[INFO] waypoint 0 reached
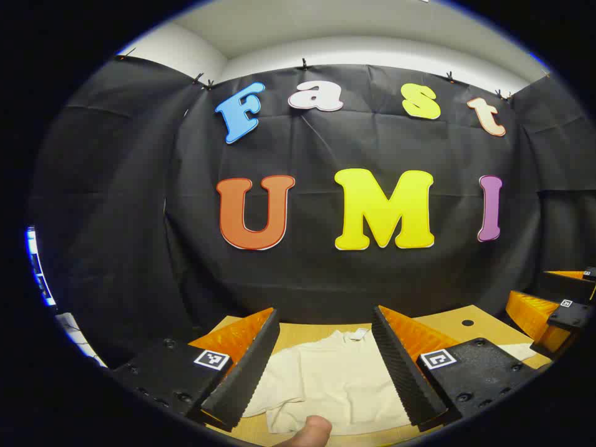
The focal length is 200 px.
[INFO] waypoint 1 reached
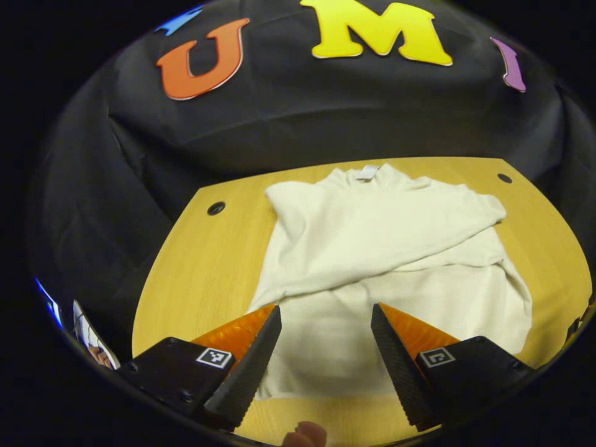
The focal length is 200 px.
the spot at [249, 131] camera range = 15.1 inches
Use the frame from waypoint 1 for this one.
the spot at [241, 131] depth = 15.1 inches
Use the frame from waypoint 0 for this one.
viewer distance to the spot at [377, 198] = 24.4 inches
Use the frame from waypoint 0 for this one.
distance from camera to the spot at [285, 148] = 27.5 inches
